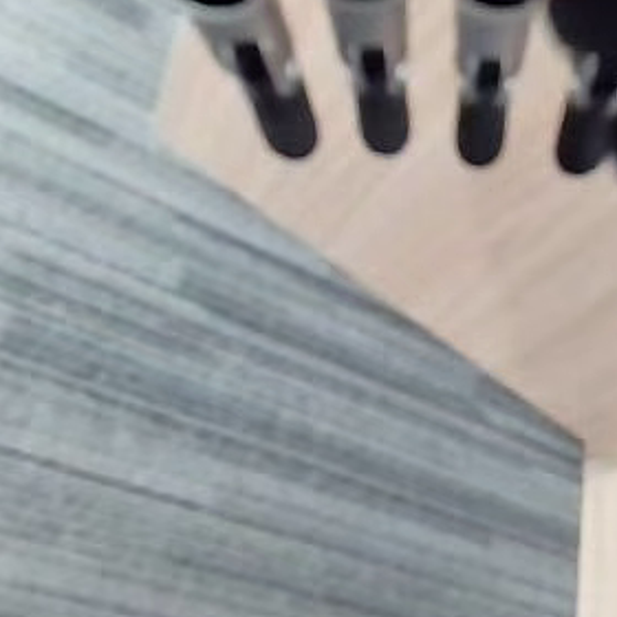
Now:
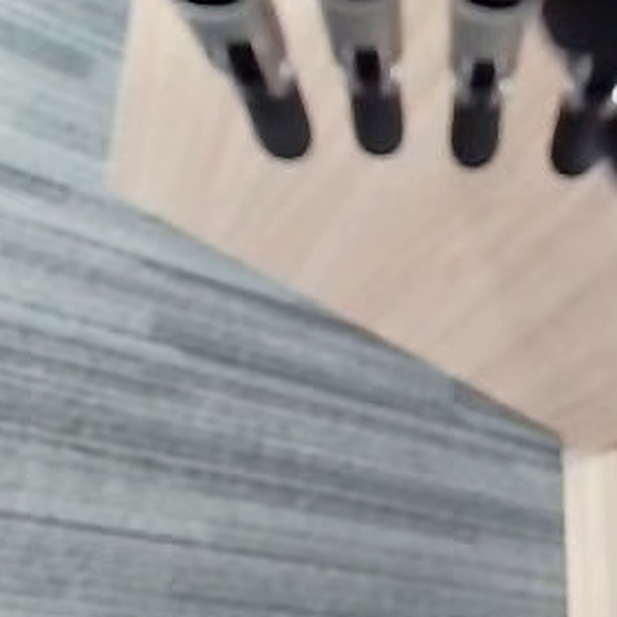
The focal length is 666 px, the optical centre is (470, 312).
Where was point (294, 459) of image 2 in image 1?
[309, 434]
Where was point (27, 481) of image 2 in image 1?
[34, 420]
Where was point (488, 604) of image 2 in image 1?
[493, 611]
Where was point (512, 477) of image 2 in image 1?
[530, 481]
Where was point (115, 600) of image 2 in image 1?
[109, 555]
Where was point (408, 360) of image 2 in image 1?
[435, 349]
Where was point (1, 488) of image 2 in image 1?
[6, 423]
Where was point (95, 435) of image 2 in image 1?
[109, 382]
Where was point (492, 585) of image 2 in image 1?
[499, 591]
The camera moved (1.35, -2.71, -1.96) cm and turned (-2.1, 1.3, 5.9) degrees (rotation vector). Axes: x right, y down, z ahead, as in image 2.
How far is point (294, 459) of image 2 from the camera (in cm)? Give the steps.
In image 1: (309, 434)
Lens distortion: small
Without the rotation = (309, 434) rotated by (2.1, -1.3, -5.9) degrees = (306, 426)
Parallax in y = 426 − 459 = -33 px
Pixels from centre = 426 − 312 = 114 px
Depth = (focal length × move down − pixels from centre × move ahead) / parallax = (666 × (-2.71) − 114 × (-1.96)) / (-33) = (-1804.86 − (-223.44)) / (-33) = -1581.42 / (-33) = 47.9 cm
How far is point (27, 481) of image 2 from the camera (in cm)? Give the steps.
In image 1: (34, 420)
Lens distortion: small
Without the rotation = (34, 420) rotated by (2.1, -1.3, -5.9) degrees = (27, 442)
Parallax in y = 442 − 481 = -39 px
Pixels from centre = 442 − 312 = 130 px
Depth = (focal length × move down − pixels from centre × move ahead) / parallax = (666 × (-2.71) − 130 × (-1.96)) / (-39) = (-1804.86 − (-254.8)) / (-39) = -1550.06 / (-39) = 39.7 cm
